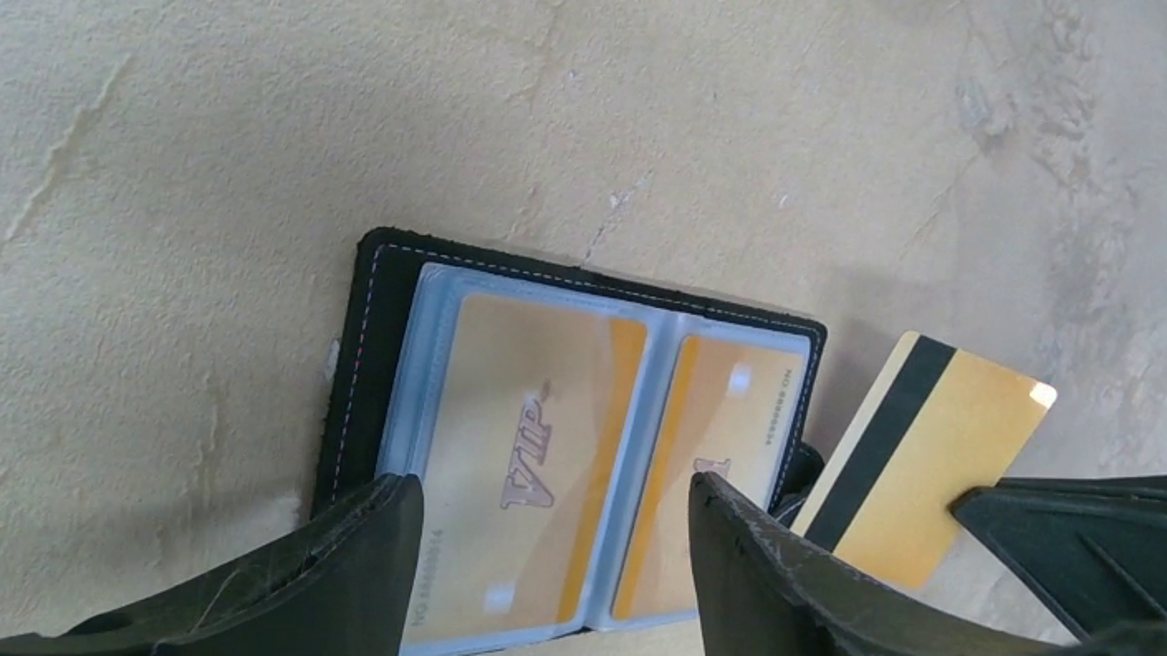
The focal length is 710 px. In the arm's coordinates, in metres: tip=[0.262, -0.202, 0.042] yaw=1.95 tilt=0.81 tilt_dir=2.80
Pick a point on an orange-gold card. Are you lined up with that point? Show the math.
Orange-gold card: at (547, 358)
Where the gripper would land if it went straight down: (493, 450)
Offset right in the image ≈ 0.015 m
Offset up in the image ≈ 0.021 m
Image right, in the arm's axes = (cos(yaw), sin(yaw)) = (cos(1.95), sin(1.95)) = (-0.370, 0.929)
Image up, in the arm's axes = (-sin(yaw), cos(yaw)) = (-0.929, -0.370)
Move = offset right * image right + offset up * image up = 0.015 * (-0.370, 0.929) + 0.021 * (-0.929, -0.370) = (-0.025, 0.006) m
Goal = tip + move = (0.262, -0.202) + (-0.025, 0.006) = (0.237, -0.196) m
Length of the move = sqrt((-0.025)^2 + 0.006^2) = 0.026 m
Lined up (within 0.02 m)? 0.026 >= 0.02, so no
